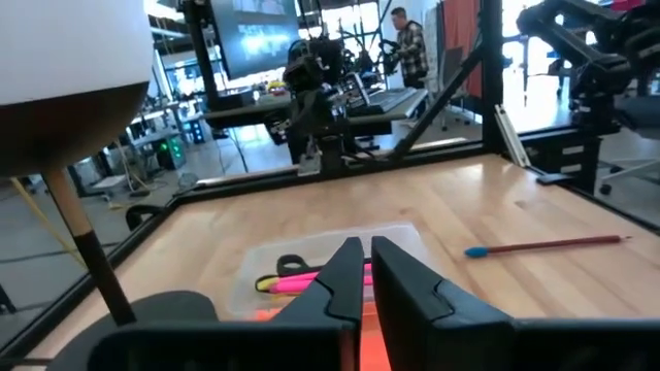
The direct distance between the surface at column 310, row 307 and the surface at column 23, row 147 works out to 24.0 centimetres.
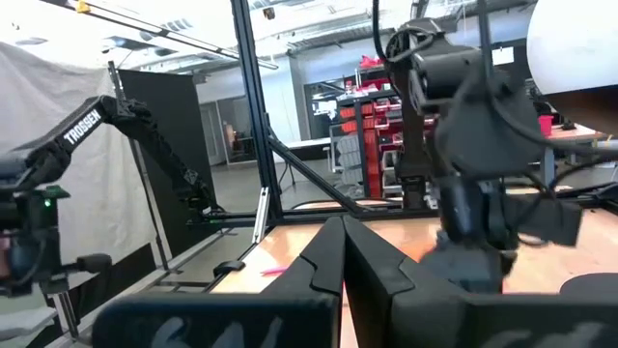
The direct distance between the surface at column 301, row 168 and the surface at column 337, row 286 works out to 71.7 centimetres.
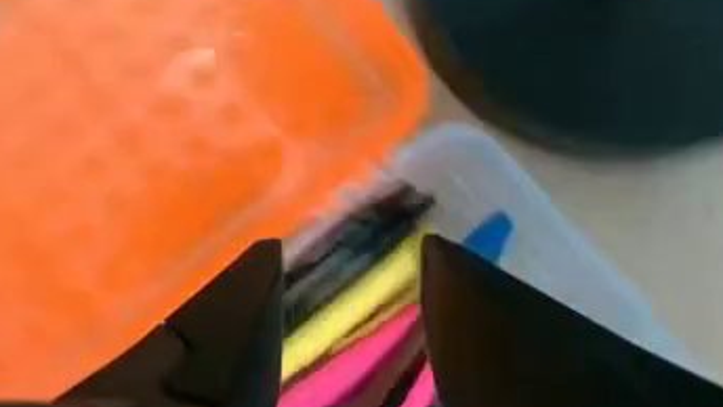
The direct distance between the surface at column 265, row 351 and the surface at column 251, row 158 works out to 14.5 centimetres.
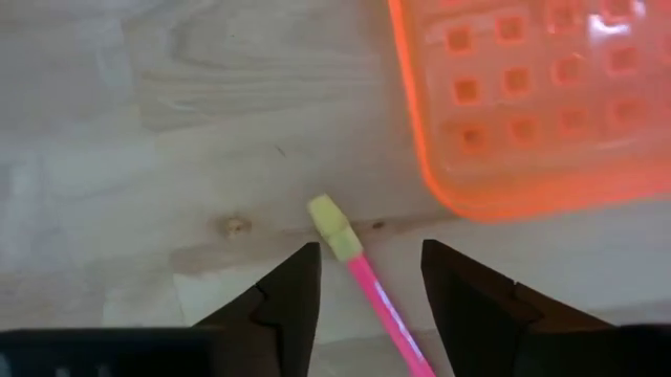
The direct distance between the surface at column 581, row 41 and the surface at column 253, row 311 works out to 13.9 centimetres.
